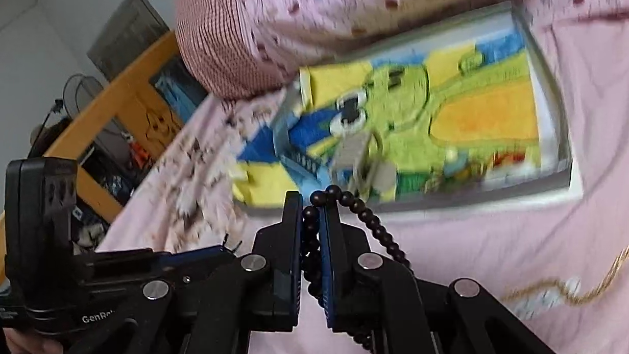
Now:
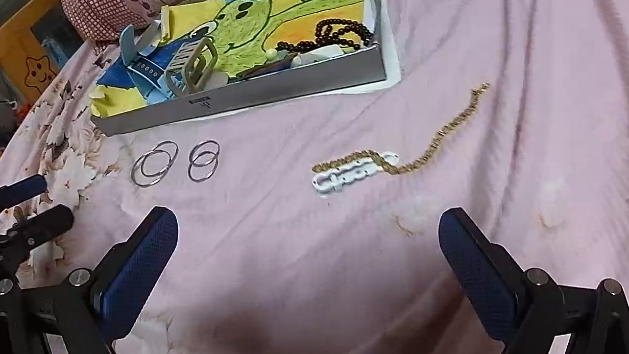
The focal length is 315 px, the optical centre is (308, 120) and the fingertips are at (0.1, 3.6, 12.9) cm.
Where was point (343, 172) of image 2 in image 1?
[529, 304]
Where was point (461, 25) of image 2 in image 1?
out of view
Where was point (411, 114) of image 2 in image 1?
[597, 239]
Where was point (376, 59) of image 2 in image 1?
[566, 174]
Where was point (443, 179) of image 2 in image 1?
[616, 311]
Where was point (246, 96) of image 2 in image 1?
[426, 206]
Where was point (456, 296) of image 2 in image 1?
out of view
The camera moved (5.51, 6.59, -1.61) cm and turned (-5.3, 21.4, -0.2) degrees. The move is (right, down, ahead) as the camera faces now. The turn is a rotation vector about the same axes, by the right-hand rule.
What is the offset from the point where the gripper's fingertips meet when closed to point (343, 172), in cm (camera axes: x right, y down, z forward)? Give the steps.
Same point in image 1: (529, 304)
Lens distortion: too large to triangulate
Estimated depth ≈ 19.8 cm
Right of the camera = (x − centre x) × depth / focal length = (343 − 308) × 19.8 / 315 = 2.2 cm
Down from the camera = (y − centre y) × depth / focal length = (172 − 120) × 19.8 / 315 = 3.3 cm
Offset = (right, down, depth) − fingertips = (2.2, 3.3, 19.8) − (0.1, 3.6, 12.9) = (2.1, -0.3, 6.9) cm
Between the fingers? no
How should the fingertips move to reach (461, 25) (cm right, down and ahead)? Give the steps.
Same point in image 1: out of view, so can't triangulate
Estimated depth ≈ 24.5 cm
Right of the camera ≈ 13.6 cm
Down from the camera ≈ -8.4 cm
Offset = (right, down, depth) − fingertips = (13.6, -8.4, 24.5) − (0.1, 3.6, 12.9) = (13.5, -12.0, 11.6) cm
Between the fingers? no
